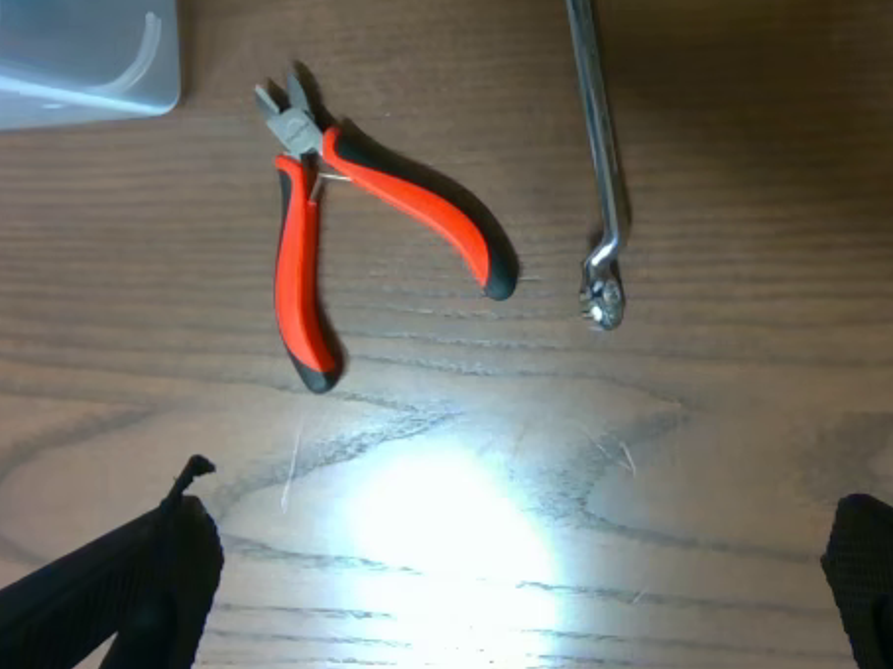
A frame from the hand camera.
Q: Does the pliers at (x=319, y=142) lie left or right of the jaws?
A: Left.
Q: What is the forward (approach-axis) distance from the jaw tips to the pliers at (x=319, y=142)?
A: 14.5 cm.
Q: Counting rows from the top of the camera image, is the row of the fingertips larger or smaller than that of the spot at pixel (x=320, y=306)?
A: Larger.
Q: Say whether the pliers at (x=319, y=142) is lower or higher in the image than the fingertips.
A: Higher.
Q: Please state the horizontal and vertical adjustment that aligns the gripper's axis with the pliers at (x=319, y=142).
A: 6.7 cm to the left / 3.5 cm up.
